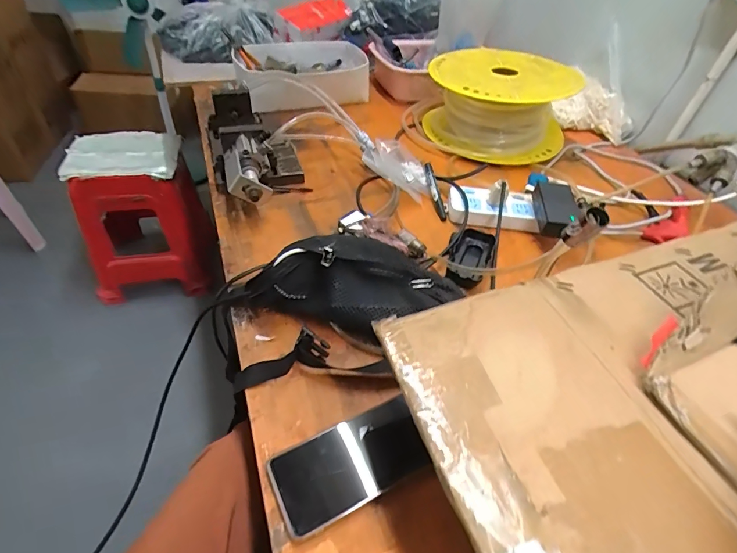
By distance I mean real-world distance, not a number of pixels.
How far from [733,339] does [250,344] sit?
45.5 cm

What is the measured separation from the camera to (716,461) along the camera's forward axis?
264mm

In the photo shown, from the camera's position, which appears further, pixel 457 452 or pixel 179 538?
pixel 179 538

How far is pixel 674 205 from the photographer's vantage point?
0.71 meters

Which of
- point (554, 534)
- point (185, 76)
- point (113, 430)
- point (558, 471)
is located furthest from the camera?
point (113, 430)

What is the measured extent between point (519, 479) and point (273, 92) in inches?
33.66

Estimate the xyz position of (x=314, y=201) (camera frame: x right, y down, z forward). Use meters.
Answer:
(-0.093, -0.131, 0.708)

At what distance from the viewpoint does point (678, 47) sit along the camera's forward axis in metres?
0.79

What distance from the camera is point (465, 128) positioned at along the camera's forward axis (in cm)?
87.1

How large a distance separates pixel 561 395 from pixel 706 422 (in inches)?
3.62

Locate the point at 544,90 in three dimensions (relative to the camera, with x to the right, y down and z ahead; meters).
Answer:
(0.324, -0.343, 0.750)

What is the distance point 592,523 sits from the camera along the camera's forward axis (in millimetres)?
240

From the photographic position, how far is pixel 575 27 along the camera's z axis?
114.0 cm

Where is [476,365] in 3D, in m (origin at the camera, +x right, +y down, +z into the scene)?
(0.084, 0.069, 0.318)

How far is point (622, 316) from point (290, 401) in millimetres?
334

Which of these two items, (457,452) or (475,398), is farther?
(475,398)

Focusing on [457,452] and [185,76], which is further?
[185,76]

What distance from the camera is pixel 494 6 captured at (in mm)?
1016

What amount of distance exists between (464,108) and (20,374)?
6.664 feet

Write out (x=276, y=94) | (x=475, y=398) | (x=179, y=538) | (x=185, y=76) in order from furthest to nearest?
(x=185, y=76), (x=276, y=94), (x=179, y=538), (x=475, y=398)

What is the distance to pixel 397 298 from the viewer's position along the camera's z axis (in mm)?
488

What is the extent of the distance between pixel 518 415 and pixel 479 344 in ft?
0.21

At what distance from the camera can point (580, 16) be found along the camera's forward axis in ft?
3.67
